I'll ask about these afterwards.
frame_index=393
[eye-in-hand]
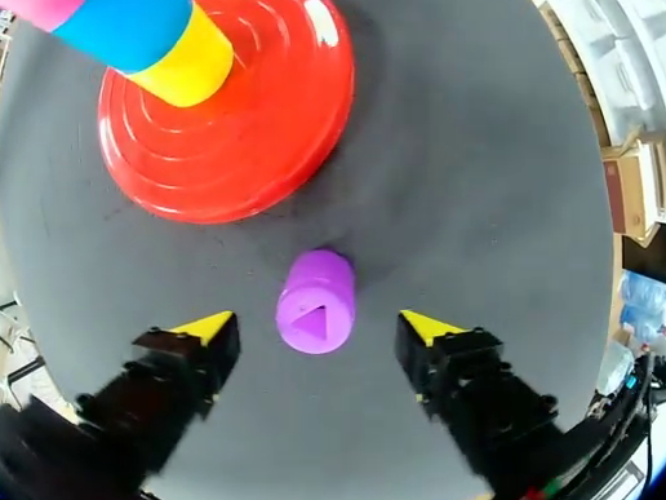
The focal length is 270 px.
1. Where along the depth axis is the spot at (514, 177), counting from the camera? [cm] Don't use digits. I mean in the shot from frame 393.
Fourteen centimetres
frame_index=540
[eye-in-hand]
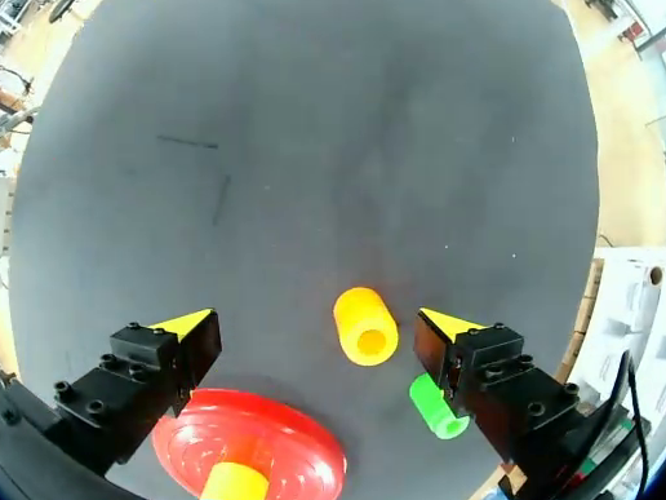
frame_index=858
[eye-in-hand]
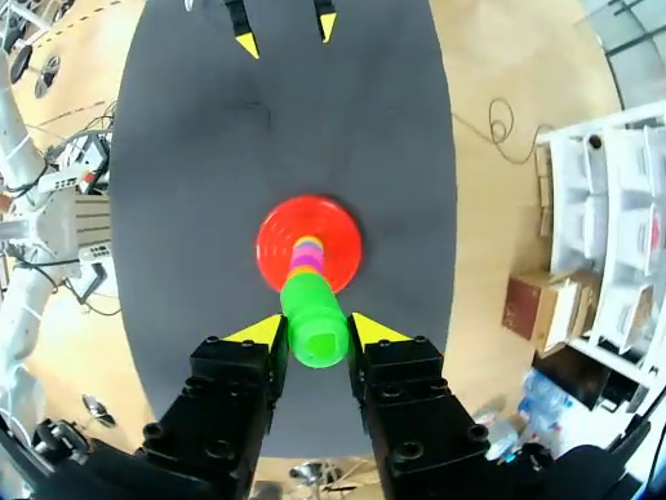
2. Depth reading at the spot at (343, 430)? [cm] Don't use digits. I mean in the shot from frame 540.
Eighteen centimetres
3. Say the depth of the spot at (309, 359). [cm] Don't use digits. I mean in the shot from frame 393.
Seventeen centimetres
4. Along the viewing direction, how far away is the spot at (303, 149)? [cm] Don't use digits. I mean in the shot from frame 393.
Twelve centimetres
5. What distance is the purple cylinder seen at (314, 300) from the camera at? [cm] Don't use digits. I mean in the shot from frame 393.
Ten centimetres
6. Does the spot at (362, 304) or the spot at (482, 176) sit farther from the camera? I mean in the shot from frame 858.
The spot at (482, 176)
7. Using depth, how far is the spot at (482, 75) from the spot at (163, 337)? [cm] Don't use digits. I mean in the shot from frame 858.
One hundred seventy-six centimetres
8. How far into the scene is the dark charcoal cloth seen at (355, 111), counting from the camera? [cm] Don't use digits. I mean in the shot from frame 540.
Sixteen centimetres
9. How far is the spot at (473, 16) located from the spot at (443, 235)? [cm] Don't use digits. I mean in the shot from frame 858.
One hundred sixty-four centimetres
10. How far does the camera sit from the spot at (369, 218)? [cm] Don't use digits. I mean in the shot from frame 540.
Seventeen centimetres
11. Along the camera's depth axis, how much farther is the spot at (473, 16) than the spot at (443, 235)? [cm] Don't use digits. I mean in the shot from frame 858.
Fifty-seven centimetres
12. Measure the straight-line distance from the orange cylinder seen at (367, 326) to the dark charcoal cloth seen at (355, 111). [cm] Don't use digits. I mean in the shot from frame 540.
Thirteen centimetres
